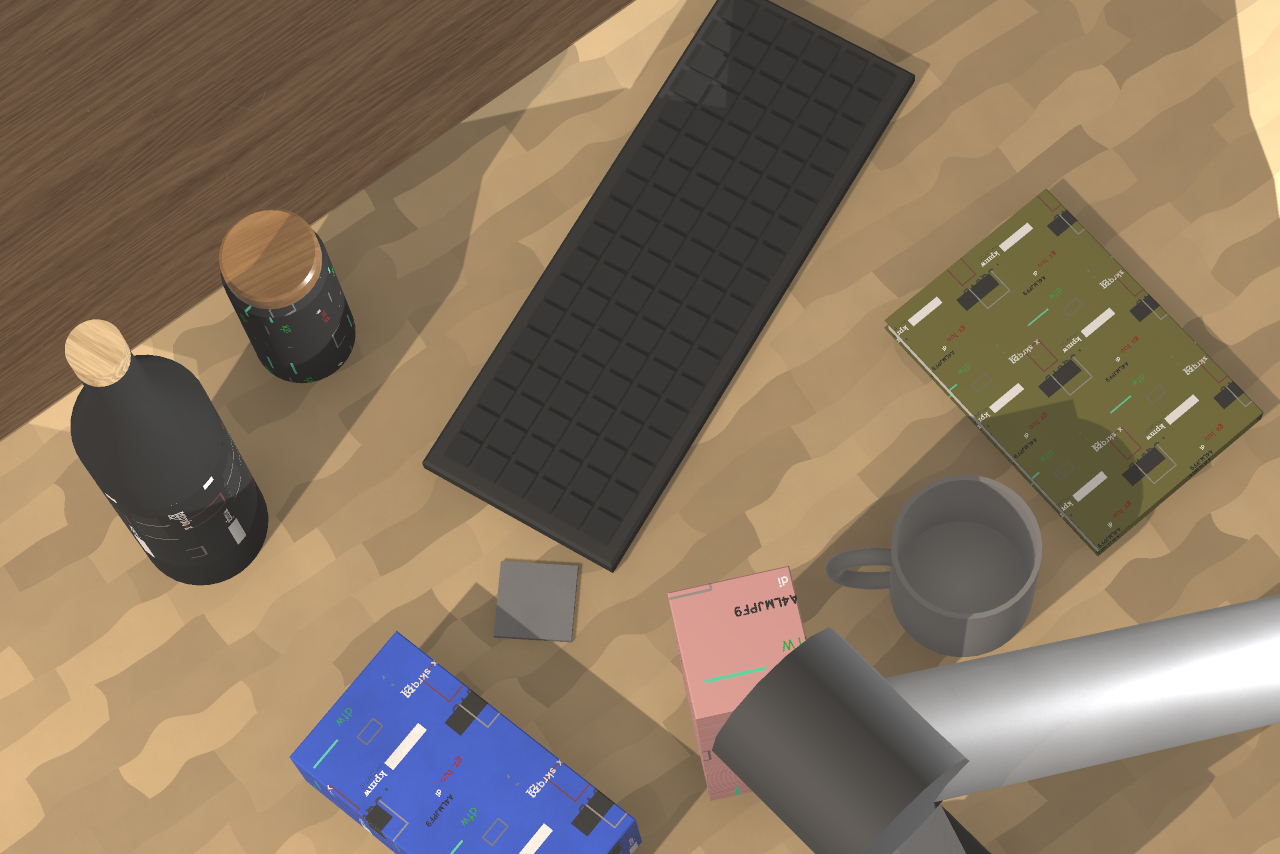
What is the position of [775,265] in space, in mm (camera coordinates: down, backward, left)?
(-96, -1944, -80)

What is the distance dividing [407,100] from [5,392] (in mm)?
417

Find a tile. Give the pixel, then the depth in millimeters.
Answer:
(536,601), 1900 millimeters

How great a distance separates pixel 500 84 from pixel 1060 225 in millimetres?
929

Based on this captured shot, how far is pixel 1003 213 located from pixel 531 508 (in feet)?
1.10

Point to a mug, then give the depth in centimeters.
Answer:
(955, 565), 189.2 centimeters

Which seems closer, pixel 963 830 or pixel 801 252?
pixel 963 830

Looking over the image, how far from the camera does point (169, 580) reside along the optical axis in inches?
75.62

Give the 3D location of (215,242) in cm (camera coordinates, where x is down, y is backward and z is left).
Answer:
(-15.5, -275.0, 35.6)

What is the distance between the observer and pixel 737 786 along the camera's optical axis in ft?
6.03

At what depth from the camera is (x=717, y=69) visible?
6.519 ft

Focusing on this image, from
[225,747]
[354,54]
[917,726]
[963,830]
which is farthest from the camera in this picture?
[354,54]

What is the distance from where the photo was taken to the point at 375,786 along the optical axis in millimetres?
1810

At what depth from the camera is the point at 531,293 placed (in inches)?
76.82

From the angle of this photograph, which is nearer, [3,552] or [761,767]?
[761,767]

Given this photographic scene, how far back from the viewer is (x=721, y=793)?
1.85 meters

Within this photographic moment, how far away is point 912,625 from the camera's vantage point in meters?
1.86

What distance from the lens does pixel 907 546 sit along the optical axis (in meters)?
1.90

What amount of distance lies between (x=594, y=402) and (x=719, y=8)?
0.870ft
